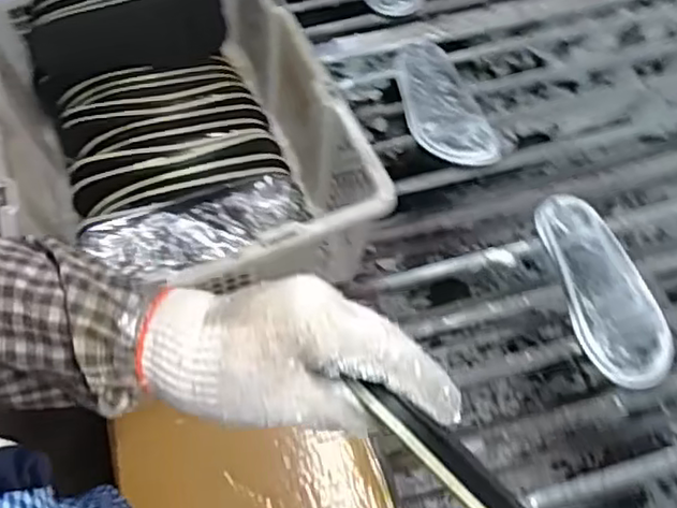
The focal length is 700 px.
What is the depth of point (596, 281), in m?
0.775
